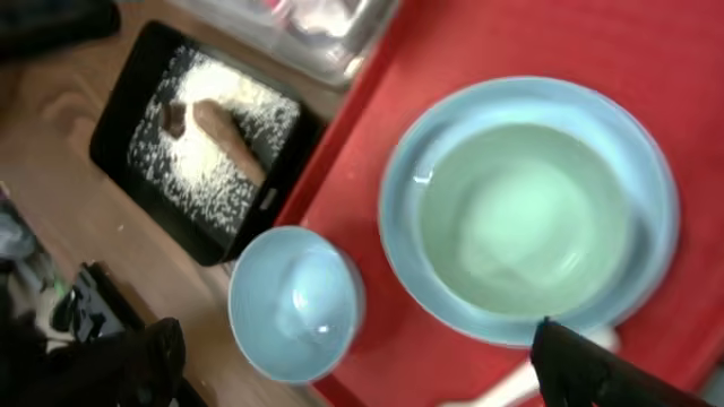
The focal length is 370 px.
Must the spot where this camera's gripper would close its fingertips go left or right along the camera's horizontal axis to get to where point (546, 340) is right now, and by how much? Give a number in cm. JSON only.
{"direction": "right", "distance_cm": 4.6}

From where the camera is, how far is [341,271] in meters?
0.318

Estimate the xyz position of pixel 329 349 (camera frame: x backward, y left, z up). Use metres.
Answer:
(-0.300, 0.023, -0.121)

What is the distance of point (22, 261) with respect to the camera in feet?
5.833

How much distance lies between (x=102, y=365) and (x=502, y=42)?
31.6 cm

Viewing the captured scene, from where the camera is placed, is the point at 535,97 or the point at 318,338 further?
the point at 318,338

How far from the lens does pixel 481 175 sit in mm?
278

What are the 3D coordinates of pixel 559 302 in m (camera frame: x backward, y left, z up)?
(-0.218, -0.120, -0.060)

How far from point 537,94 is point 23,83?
0.800 m

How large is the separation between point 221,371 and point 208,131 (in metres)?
0.241

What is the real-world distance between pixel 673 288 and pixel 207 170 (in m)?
0.412

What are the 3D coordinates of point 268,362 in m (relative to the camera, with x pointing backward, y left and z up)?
(-0.291, 0.071, -0.127)

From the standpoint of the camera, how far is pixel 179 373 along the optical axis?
0.094 m

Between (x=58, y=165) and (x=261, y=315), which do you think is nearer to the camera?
(x=261, y=315)

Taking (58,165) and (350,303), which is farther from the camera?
(58,165)

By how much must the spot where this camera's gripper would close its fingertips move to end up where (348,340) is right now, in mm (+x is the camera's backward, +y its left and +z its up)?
(-167, 7, -64)

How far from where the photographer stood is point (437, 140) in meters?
0.300

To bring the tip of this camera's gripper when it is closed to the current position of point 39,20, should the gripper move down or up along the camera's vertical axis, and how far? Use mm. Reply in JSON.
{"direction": "up", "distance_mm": 104}

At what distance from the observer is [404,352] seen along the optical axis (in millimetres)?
289

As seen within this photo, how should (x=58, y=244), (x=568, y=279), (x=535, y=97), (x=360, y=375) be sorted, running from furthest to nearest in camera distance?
(x=58, y=244), (x=360, y=375), (x=535, y=97), (x=568, y=279)

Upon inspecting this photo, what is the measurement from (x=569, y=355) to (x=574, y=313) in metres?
0.185

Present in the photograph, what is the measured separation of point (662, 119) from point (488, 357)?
0.199 meters

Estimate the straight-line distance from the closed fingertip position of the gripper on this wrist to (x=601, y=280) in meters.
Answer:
0.171

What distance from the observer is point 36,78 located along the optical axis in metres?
0.605

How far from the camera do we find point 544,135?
0.745 ft

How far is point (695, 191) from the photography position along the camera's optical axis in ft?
0.743

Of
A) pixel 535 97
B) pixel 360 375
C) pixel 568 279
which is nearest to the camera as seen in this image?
pixel 568 279
